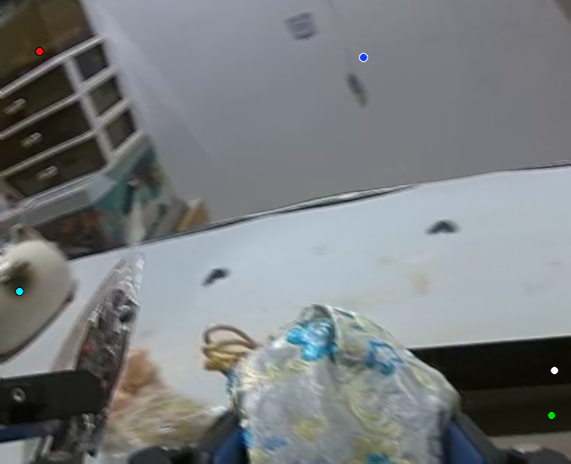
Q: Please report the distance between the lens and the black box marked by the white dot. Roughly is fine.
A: 280 millimeters
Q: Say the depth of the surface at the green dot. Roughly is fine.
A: 290 millimeters
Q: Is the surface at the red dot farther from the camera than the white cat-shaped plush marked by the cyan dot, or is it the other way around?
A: The surface at the red dot
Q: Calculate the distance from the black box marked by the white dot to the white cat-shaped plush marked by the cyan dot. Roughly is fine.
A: 621 millimeters
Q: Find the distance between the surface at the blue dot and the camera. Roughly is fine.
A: 1123 millimeters
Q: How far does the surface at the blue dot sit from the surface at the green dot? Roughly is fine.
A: 976 millimeters
